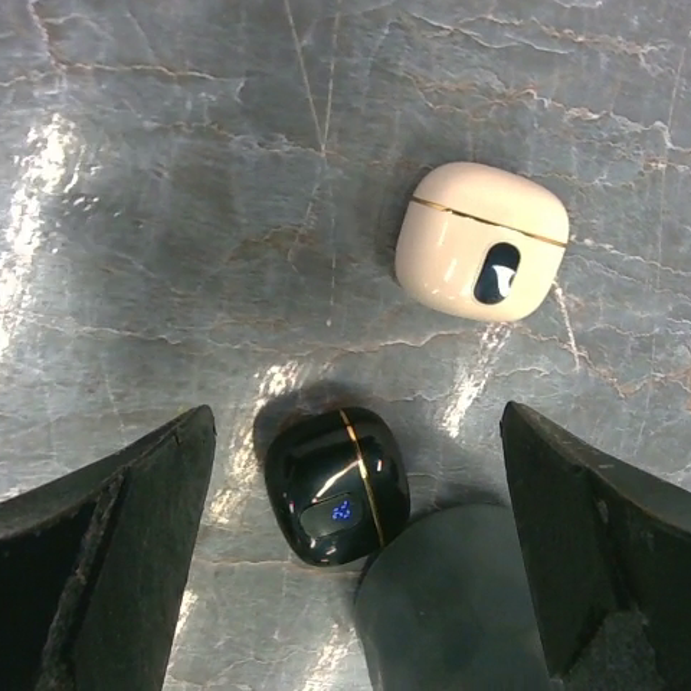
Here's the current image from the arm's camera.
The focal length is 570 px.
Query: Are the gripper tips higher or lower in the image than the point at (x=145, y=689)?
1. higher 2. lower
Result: 1.
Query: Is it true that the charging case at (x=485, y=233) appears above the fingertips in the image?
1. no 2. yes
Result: 2.
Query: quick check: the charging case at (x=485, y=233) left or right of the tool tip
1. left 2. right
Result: 2.
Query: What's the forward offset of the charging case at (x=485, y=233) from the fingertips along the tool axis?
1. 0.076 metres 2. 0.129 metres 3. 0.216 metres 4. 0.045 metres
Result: 4.
